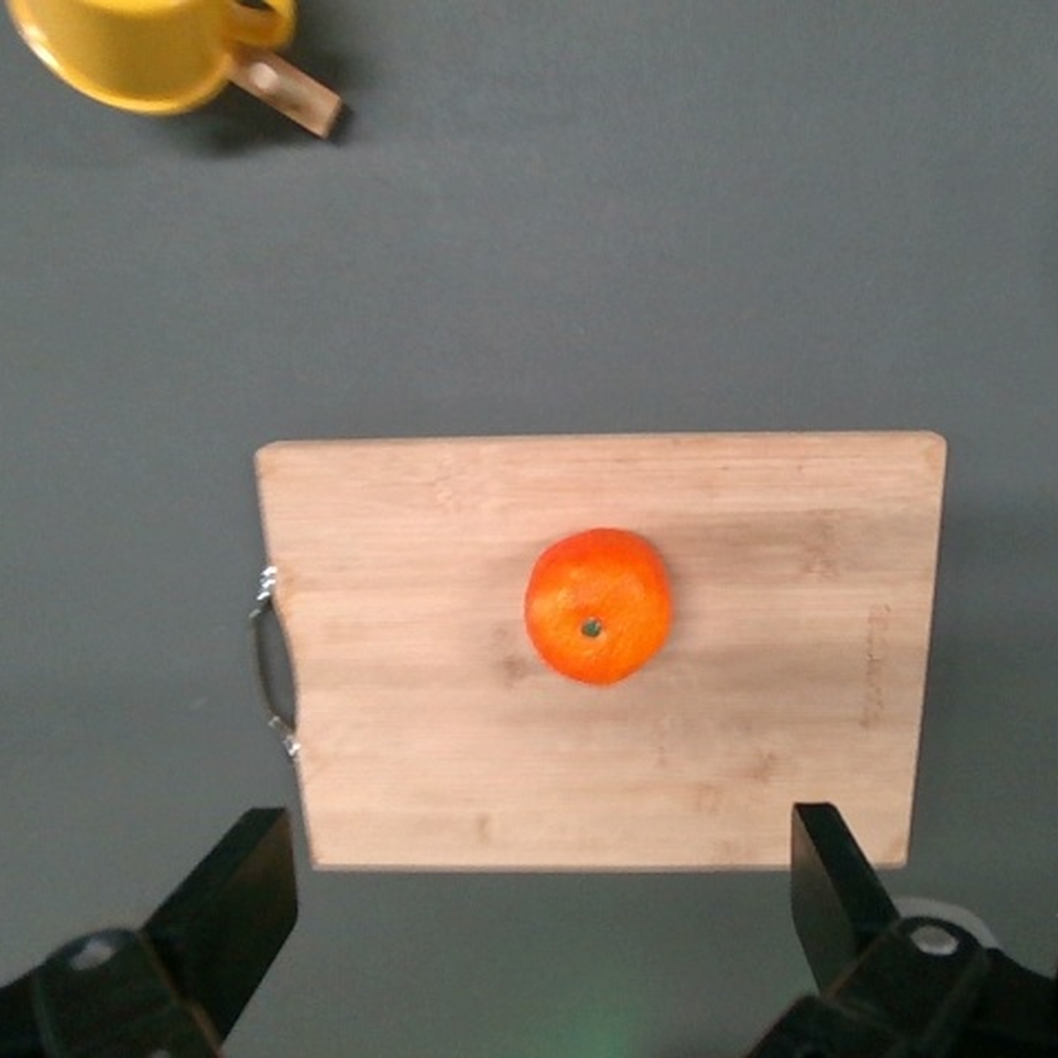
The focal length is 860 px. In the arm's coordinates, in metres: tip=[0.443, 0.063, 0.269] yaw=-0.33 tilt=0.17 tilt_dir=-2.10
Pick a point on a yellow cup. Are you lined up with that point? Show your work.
Yellow cup: pixel (148, 56)
Where the gripper would land: (592, 552)
Error right in the image ≈ -0.154 m
Error up in the image ≈ 0.196 m
Image right, in the arm's axes = (cos(yaw), sin(yaw)) = (cos(-0.33), sin(-0.33)) = (0.946, -0.324)
Image up, in the arm's axes = (-sin(yaw), cos(yaw)) = (0.324, 0.946)
Move = error right × image right + error up × image up = -0.154 × (0.946, -0.324) + 0.196 × (0.324, 0.946) = (-0.082, 0.235) m
Target = tip + move = (0.443, 0.063) + (-0.082, 0.235) = (0.361, 0.298) m
Length of the move = √((-0.082)² + 0.235²) = 0.249 m
Lined up (within 0.02 m)? 0.249 ≥ 0.02, so no
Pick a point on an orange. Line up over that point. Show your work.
Orange: pixel (600, 594)
Where the gripper would land: (592, 552)
Error right in the image ≈ 0.003 m
Error up in the image ≈ -0.016 m
Image right, in the arm's axes = (cos(yaw), sin(yaw)) = (cos(-0.33), sin(-0.33)) = (0.946, -0.324)
Image up, in the arm's axes = (-sin(yaw), cos(yaw)) = (0.324, 0.946)
Move = error right × image right + error up × image up = 0.003 × (0.946, -0.324) + (-0.016) × (0.324, 0.946) = (-0.002, -0.016) m
Target = tip + move = (0.443, 0.063) + (-0.002, -0.016) = (0.441, 0.047) m
Length of the move = √((-0.002)² + (-0.016)²) = 0.016 m
Lined up before moving (within 0.02 m)? 0.016 < 0.02, so yes
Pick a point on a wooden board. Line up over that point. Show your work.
Wooden board: pixel (448, 750)
Where the gripper would land: (592, 552)
Error right in the image ≈ -0.082 m
Error up in the image ≈ -0.122 m
Image right, in the arm's axes = (cos(yaw), sin(yaw)) = (cos(-0.33), sin(-0.33)) = (0.946, -0.324)
Image up, in the arm's axes = (-sin(yaw), cos(yaw)) = (0.324, 0.946)
Move = error right × image right + error up × image up = -0.082 × (0.946, -0.324) + (-0.122) × (0.324, 0.946) = (-0.117, -0.089) m
Target = tip + move = (0.443, 0.063) + (-0.117, -0.089) = (0.326, -0.026) m
Length of the move = √((-0.117)² + (-0.089)²) = 0.147 m
Lined up before moving (within 0.02 m)? 0.147 ≥ 0.02, so no
